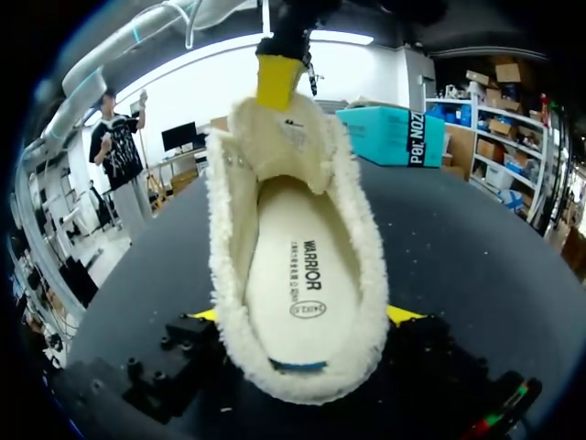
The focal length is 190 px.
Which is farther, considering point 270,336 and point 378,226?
point 378,226

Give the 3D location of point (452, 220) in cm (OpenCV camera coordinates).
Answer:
(18.9, -1.8, 19.3)

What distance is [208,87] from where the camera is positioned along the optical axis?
223.9cm

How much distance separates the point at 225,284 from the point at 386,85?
14.130 ft

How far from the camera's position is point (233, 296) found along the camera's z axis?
0.070 meters

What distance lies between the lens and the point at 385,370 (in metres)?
0.075

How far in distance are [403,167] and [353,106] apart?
1.652m

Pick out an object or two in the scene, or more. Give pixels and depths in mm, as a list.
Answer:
- insole (298,265): 113 mm
- fleecy tongue (275,137): 127 mm

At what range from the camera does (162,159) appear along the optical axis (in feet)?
7.554

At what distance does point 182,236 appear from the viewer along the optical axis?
0.665 ft

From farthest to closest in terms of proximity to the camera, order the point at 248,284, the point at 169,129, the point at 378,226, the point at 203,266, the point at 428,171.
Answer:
the point at 169,129 > the point at 428,171 > the point at 378,226 > the point at 203,266 > the point at 248,284

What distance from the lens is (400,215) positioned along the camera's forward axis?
20.8cm

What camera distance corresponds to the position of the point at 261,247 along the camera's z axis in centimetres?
12.4

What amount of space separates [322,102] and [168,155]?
2738 millimetres

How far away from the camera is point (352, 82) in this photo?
2.615 m

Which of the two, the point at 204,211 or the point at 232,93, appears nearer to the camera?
the point at 204,211

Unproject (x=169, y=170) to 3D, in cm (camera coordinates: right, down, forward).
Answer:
(-238.3, -113.5, 262.4)

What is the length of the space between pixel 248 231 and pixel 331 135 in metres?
0.078
